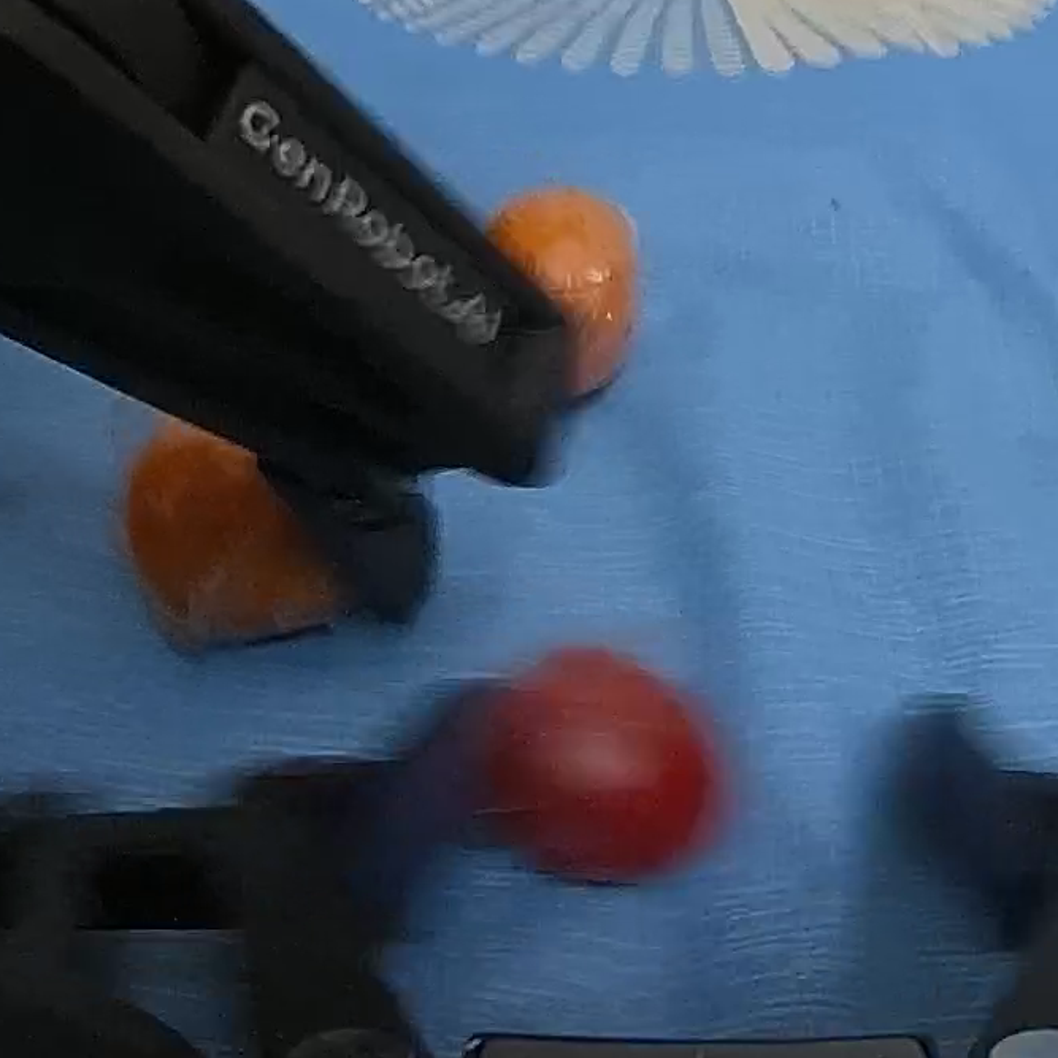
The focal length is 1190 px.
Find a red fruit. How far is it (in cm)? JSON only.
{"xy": [603, 779], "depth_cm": 13.7}
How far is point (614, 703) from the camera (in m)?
0.144
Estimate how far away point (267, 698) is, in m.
0.164
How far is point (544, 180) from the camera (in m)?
0.279
